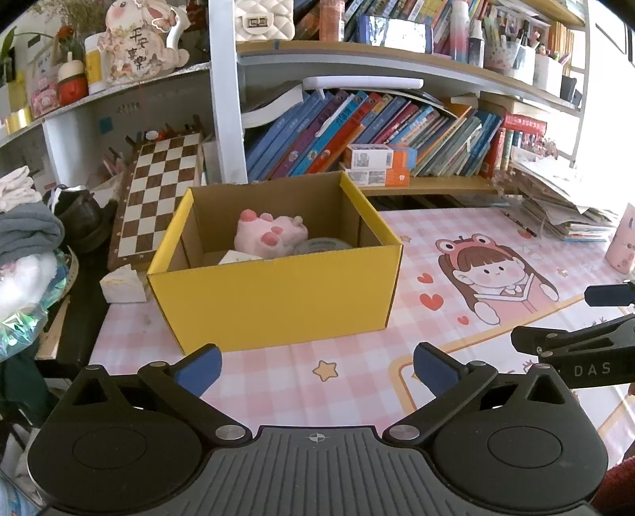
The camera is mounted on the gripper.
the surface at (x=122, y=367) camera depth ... 0.284 m.
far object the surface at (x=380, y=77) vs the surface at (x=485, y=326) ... The surface at (x=380, y=77).
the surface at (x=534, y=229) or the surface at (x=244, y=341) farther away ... The surface at (x=534, y=229).
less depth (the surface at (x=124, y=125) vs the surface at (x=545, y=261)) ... The surface at (x=545, y=261).
